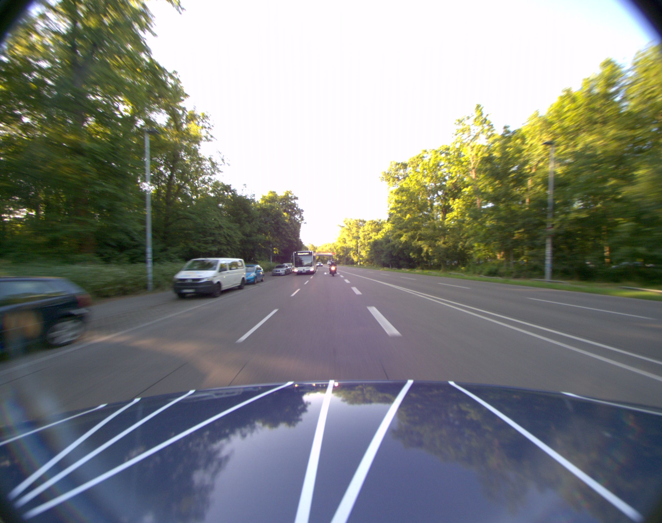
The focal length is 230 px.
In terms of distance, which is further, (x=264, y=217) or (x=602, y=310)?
(x=264, y=217)

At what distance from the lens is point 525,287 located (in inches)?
473

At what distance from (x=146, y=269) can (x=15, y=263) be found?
14.7 ft

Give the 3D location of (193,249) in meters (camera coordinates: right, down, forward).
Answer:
(-13.99, -1.49, 23.39)

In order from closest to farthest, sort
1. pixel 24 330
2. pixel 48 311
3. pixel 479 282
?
pixel 24 330 → pixel 48 311 → pixel 479 282

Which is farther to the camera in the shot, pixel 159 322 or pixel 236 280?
pixel 236 280

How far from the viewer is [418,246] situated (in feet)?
108

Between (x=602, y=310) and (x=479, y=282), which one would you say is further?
(x=479, y=282)

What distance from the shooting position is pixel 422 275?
2241cm

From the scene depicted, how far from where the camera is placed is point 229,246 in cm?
2276

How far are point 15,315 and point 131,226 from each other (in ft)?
36.8

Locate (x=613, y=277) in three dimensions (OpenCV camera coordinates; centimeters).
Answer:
(1585, 75, 1309)

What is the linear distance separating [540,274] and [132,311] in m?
23.1

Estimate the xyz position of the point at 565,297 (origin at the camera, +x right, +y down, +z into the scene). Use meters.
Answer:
(9.13, 1.30, 9.11)

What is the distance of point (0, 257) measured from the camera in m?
10.5

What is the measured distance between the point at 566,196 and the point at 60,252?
26.4m

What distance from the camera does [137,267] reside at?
1461cm

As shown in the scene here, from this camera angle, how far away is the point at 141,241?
15060mm

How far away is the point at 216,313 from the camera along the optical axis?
8087mm

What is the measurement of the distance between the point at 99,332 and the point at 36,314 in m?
2.17

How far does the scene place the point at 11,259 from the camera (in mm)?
9952

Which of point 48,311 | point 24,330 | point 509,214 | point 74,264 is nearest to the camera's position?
point 24,330

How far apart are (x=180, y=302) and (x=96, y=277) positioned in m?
3.47
